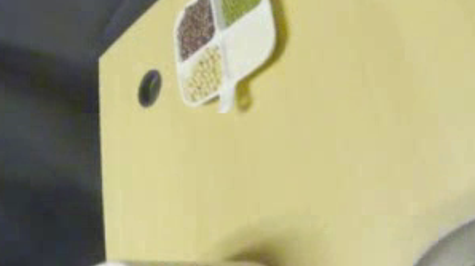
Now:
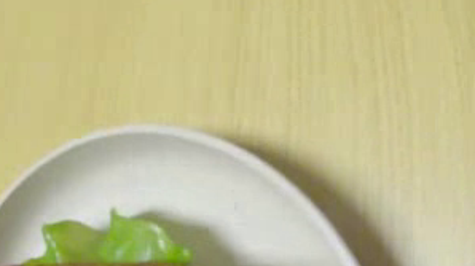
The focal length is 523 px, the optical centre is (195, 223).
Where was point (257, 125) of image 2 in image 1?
out of view
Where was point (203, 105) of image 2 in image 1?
out of view
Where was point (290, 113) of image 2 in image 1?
out of view
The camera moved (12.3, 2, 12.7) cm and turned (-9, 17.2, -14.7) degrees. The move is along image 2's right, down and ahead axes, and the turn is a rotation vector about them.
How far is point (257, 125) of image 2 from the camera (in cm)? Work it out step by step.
In image 1: out of view, so can't triangulate
Depth ≈ 20.2 cm
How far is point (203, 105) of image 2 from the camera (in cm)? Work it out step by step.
In image 1: out of view, so can't triangulate
Depth ≈ 21.9 cm
